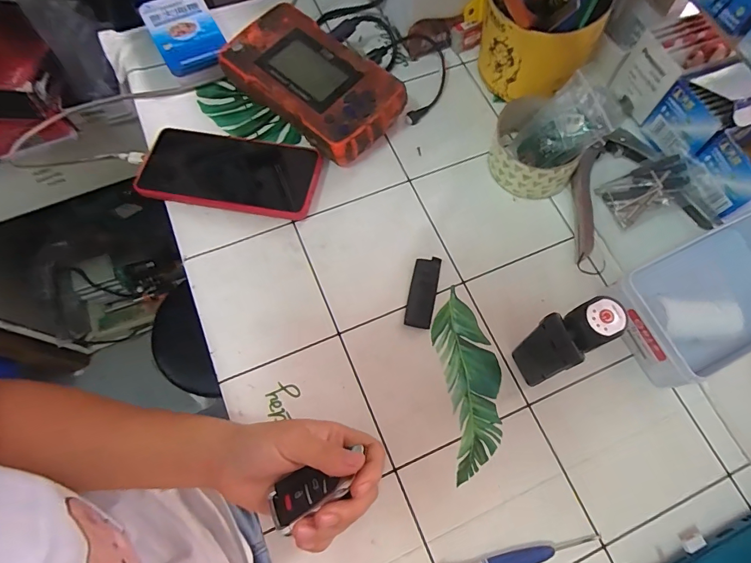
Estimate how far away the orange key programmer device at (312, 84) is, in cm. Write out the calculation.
Endpoints: (246, 26), (385, 134)
True span ≈ 17.7 cm
Span in pixels = √((385 - 246)² + (134 - 26)²) = 176 px
Focal length ≈ 390 px
Depth = focal length × true span / span in pixels = 390 × 17.7 / 176 = 39.2 cm
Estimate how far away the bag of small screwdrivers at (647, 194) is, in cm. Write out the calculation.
Endpoints: (605, 205), (686, 165)
True span ≈ 8.7 cm
Span in pixels = √((686 - 605)² + (205 - 165)²) = 90 px
Depth = focal length × true span / span in pixels = 390 × 8.7 / 90 = 37.7 cm
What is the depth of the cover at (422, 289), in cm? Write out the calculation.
Endpoints: (433, 256), (419, 329)
True span ≈ 6.6 cm
Span in pixels = √((433 - 419)² + (329 - 256)²) = 74 px
Depth = focal length × true span / span in pixels = 390 × 6.6 / 74 = 34.8 cm
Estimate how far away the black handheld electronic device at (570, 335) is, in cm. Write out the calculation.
Endpoints: (515, 363), (625, 308)
True span ≈ 9.0 cm
Span in pixels = √((625 - 515)² + (363 - 308)²) = 123 px
Depth = focal length × true span / span in pixels = 390 × 9.0 / 123 = 28.5 cm
